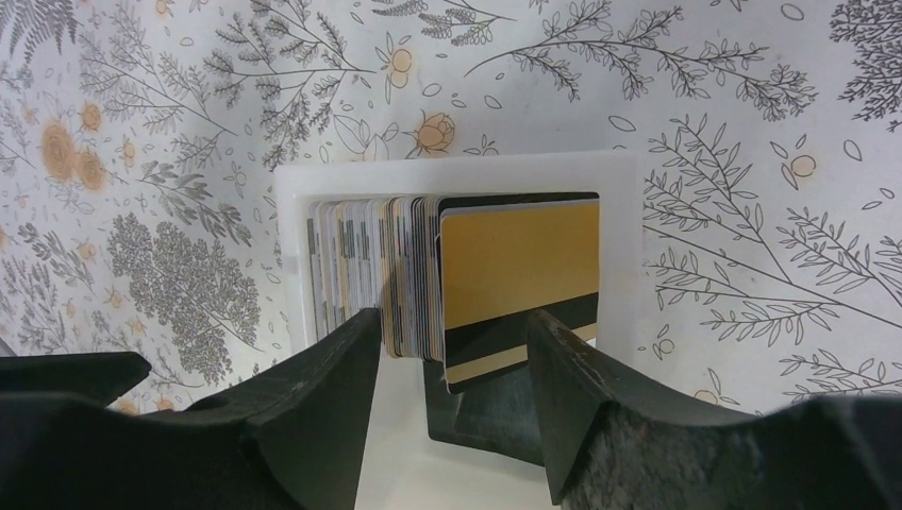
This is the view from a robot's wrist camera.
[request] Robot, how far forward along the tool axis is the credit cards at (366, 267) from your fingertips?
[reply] 15 millimetres
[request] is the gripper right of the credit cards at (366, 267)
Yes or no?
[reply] yes
